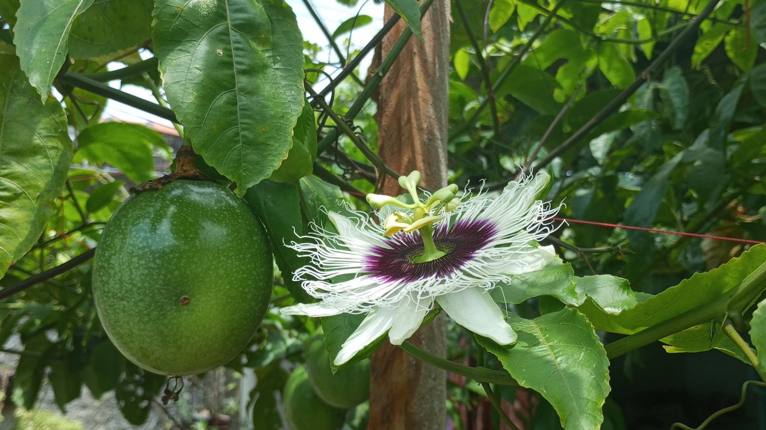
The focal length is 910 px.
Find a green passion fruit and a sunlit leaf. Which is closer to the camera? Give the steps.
Green passion fruit: at (183, 277), depth: about 31.7 cm
Sunlit leaf: at (121, 148), depth: about 50.7 cm
Comparison: 31.7 < 50.7
Closer to the camera: green passion fruit
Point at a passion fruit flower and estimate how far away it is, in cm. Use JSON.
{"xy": [424, 259], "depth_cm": 32.1}
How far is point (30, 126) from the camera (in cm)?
34.1
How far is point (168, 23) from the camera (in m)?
0.295
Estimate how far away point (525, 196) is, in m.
0.316
